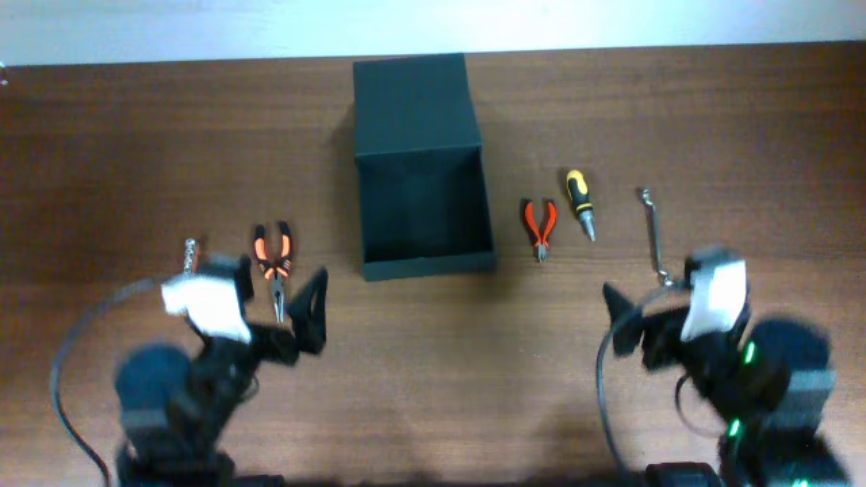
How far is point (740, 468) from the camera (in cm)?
49.7
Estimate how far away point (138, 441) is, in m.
0.485
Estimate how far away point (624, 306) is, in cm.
62.2
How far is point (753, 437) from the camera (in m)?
0.512
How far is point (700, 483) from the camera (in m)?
0.686
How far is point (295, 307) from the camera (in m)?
0.577
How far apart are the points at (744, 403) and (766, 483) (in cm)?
7.7
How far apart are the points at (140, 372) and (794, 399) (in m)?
0.508
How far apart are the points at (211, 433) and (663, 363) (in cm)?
43.8
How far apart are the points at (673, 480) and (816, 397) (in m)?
0.261
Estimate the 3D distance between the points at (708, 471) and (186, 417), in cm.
56.2
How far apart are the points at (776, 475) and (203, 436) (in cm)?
46.9
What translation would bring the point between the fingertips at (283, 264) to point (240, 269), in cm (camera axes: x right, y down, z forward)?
-5.0, 0.6, 1.1
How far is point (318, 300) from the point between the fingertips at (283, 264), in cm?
6.4
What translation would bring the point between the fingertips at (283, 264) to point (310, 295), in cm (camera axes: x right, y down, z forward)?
4.1, 2.8, -5.8
